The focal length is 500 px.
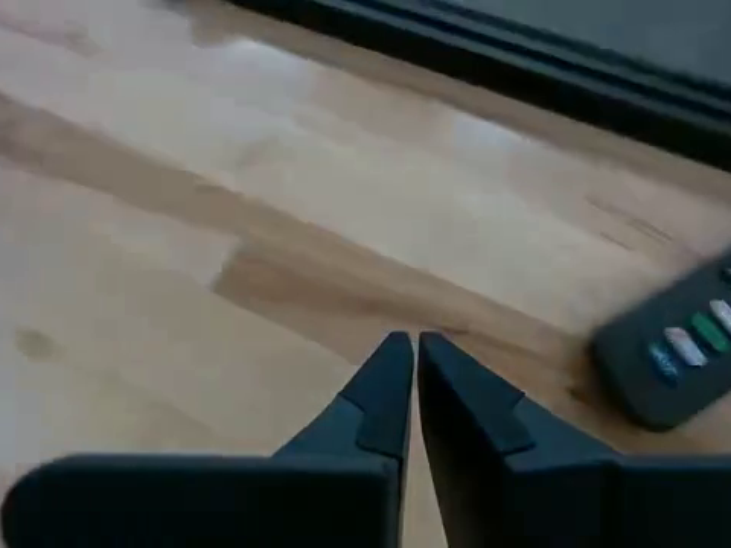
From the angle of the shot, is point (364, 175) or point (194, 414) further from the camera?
point (364, 175)

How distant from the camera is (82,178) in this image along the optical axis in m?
0.26

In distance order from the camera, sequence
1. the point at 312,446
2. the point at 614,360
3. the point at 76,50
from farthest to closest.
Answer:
the point at 76,50, the point at 614,360, the point at 312,446

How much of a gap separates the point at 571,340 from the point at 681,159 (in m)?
0.11

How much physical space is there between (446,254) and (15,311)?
201mm

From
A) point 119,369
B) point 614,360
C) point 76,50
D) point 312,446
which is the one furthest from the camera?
point 76,50

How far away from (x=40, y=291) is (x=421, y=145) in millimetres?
197

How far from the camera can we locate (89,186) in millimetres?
258

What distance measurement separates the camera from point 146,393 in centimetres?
21.1

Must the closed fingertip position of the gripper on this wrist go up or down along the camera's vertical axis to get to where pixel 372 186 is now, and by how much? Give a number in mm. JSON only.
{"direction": "up", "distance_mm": 62}

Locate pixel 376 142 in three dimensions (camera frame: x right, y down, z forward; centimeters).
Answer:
(0.6, -6.8, 25.6)

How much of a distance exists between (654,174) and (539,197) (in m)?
0.06

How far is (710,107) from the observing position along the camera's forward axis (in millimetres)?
224

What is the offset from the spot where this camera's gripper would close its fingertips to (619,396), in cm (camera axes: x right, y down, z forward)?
(7.9, 2.6, 6.9)

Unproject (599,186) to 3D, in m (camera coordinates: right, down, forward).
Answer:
(0.112, -0.042, 0.233)

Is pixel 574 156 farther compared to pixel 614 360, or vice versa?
pixel 574 156

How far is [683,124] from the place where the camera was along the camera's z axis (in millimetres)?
225

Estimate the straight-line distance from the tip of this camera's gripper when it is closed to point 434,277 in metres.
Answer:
0.12

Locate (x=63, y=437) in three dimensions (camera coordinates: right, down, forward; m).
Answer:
(-0.124, 0.068, 0.206)

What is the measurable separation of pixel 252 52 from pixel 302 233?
0.414 ft

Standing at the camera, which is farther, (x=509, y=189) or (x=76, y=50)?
(x=76, y=50)

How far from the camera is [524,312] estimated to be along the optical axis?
211 millimetres

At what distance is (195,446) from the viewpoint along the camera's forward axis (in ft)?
0.65

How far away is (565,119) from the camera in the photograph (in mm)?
249

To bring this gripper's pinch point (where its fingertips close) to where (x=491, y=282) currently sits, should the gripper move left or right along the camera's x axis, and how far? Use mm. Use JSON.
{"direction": "right", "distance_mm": 43}

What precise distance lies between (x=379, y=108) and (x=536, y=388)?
0.16m

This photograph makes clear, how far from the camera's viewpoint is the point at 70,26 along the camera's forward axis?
0.31 meters
